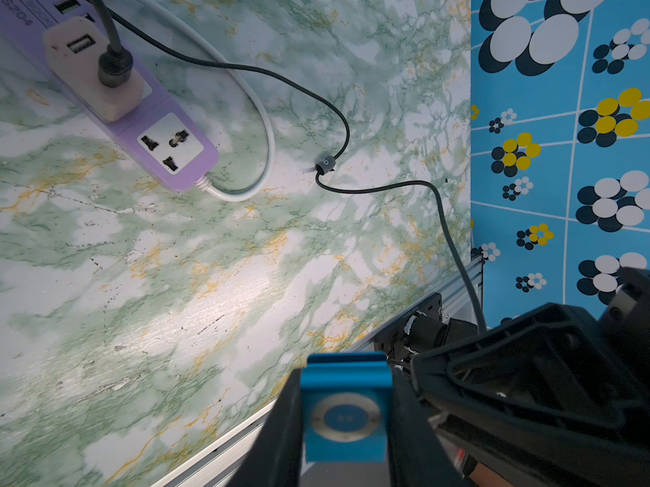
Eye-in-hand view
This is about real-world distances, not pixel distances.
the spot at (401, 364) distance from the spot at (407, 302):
0.101 meters
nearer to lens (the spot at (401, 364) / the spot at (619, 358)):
The spot at (619, 358)
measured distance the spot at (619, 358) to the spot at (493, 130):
0.630 meters
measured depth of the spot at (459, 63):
0.530 meters
